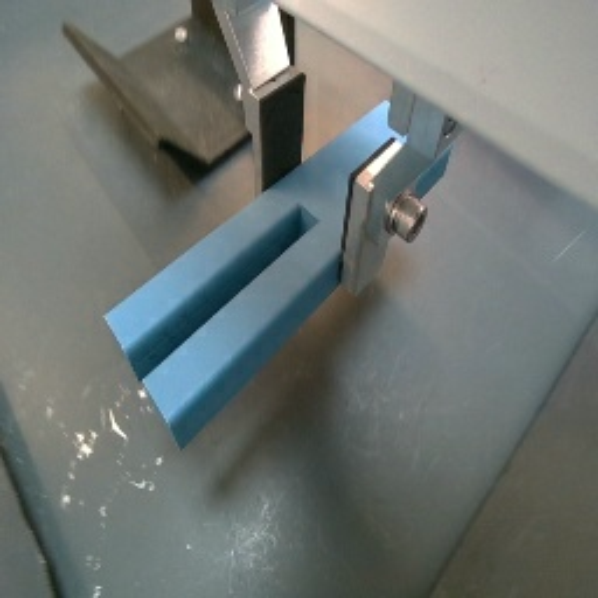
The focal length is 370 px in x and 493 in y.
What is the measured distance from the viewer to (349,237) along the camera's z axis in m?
0.125

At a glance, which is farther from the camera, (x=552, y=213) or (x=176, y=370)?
(x=552, y=213)

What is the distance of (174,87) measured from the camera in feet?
0.867

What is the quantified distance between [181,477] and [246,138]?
0.166 m

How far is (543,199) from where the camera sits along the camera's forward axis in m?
0.232

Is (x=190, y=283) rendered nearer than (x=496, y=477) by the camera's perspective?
Yes

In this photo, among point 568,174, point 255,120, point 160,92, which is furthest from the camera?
point 160,92

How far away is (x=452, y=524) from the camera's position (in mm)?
156

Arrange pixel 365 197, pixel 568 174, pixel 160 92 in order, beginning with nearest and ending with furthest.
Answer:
pixel 568 174
pixel 365 197
pixel 160 92

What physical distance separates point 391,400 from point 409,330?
3.2cm

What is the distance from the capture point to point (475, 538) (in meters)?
0.144

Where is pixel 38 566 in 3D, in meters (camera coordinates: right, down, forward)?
(-0.097, 0.076, 0.139)

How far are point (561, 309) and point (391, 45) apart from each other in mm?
187

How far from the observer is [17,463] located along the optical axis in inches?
6.52

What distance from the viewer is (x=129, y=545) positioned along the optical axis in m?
0.152

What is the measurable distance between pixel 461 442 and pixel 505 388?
0.110ft

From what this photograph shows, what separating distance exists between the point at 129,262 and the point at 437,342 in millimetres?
174

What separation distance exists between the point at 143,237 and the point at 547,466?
0.221 meters

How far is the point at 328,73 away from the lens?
11.18 inches

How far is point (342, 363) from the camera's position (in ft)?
0.609

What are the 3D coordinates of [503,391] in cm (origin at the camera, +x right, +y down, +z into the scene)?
(10.5, 3.3, 18.0)

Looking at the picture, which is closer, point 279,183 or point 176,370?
point 176,370

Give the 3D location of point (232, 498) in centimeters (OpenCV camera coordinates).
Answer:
(-2.6, 6.5, 16.0)
